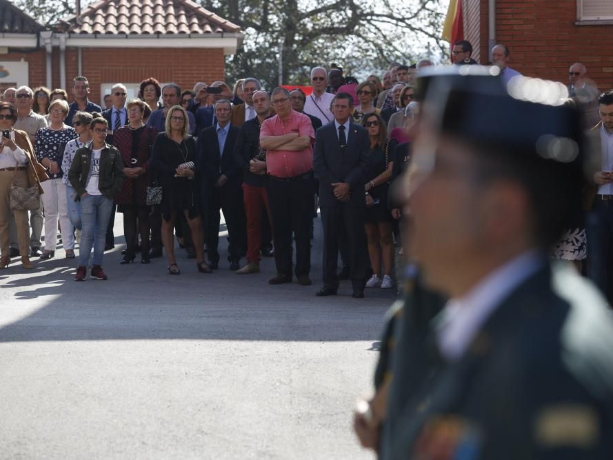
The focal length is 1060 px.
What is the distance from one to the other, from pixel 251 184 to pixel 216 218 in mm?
823

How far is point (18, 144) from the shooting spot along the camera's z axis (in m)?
13.8

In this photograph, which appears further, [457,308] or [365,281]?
[365,281]

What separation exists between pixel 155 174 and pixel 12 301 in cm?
317

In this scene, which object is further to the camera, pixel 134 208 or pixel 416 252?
pixel 134 208

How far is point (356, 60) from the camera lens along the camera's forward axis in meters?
39.4

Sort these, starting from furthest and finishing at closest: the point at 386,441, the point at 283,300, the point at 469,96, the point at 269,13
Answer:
the point at 269,13, the point at 283,300, the point at 386,441, the point at 469,96

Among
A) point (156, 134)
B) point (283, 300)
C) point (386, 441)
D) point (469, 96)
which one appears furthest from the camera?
point (156, 134)

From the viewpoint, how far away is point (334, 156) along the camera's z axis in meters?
11.6

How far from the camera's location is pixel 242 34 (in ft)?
90.8

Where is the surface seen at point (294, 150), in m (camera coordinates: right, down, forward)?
(-0.14, -0.91, 12.28)

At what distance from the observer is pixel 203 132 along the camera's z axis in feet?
45.1

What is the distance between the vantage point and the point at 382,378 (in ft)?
7.22

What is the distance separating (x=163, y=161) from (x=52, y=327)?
14.7 ft

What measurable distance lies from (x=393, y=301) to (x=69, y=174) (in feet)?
13.8

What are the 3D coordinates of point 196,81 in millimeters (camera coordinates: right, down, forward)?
(-2834, -3809, 27374)

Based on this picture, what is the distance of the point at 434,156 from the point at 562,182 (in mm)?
193

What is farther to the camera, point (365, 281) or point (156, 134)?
point (156, 134)

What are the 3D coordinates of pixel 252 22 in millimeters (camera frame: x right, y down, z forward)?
(-2001, -7722, 39616)

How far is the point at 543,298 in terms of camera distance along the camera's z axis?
4.80 feet

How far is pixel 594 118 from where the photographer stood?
34.9 feet

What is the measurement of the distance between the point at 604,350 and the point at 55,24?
2794cm

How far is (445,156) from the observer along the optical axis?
5.22ft
